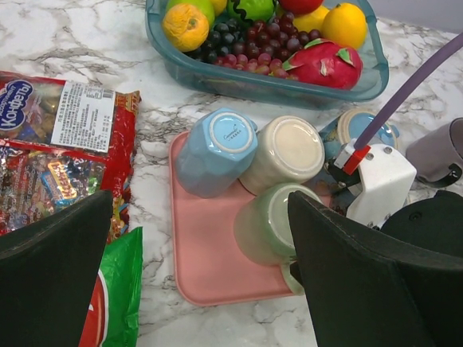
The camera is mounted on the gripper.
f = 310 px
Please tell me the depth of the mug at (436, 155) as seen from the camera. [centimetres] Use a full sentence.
The depth of the mug at (436, 155) is 47.3 centimetres.
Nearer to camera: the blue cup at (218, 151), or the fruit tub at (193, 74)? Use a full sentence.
Between the blue cup at (218, 151) and the fruit tub at (193, 74), the one that comes first in depth is the blue cup.
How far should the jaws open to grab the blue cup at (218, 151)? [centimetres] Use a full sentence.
The span of the blue cup at (218, 151) from edge to edge is 7.0 centimetres.
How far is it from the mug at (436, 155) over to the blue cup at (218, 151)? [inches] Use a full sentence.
From the mug at (436, 155) to the blue cup at (218, 151) it is 14.7 inches.
